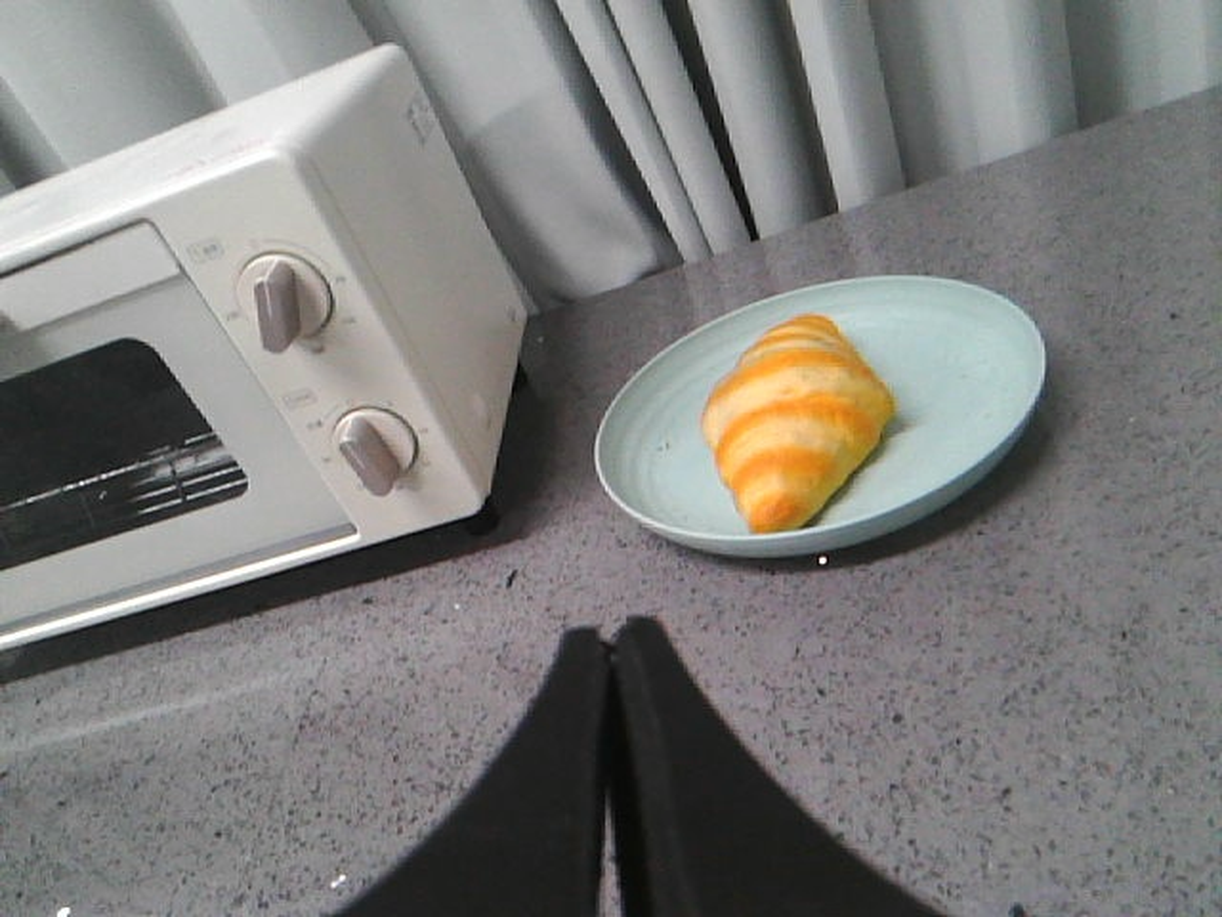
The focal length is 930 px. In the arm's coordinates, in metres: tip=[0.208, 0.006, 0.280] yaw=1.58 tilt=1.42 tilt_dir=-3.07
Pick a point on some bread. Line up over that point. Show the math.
Bread: at (799, 423)
Where the gripper would land: below the image
Error right in the image ≈ 0.033 m
Error up in the image ≈ 0.245 m
Image right, in the arm's axes = (cos(yaw), sin(yaw)) = (cos(1.58), sin(1.58)) = (-0.009, 1.000)
Image up, in the arm's axes = (-sin(yaw), cos(yaw)) = (-1.000, -0.009)
Move = error right * image right + error up * image up = 0.033 * (-0.009, 1.000) + 0.245 * (-1.000, -0.009) = (-0.245, 0.031) m
New position = tip + move = (0.208, 0.006) + (-0.245, 0.031) = (-0.037, 0.037) m
Length of the move = sqrt((-0.245)^2 + 0.031^2) = 0.247 m
Lined up to begin with (within 0.02 m)? 0.247 >= 0.02, so no
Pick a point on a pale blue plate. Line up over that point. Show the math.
Pale blue plate: at (957, 362)
Where the gripper would land: below the image
Error right in the image ≈ 0.110 m
Error up in the image ≈ 0.302 m
Image right, in the arm's axes = (cos(yaw), sin(yaw)) = (cos(1.58), sin(1.58)) = (-0.009, 1.000)
Image up, in the arm's axes = (-sin(yaw), cos(yaw)) = (-1.000, -0.009)
Move = error right * image right + error up * image up = 0.110 * (-0.009, 1.000) + 0.302 * (-1.000, -0.009) = (-0.303, 0.107) m
New position = tip + move = (0.208, 0.006) + (-0.303, 0.107) = (-0.095, 0.113) m
Length of the move = sqrt((-0.303)^2 + 0.107^2) = 0.321 m
Lined up to begin with (within 0.02 m)? 0.321 >= 0.02, so no
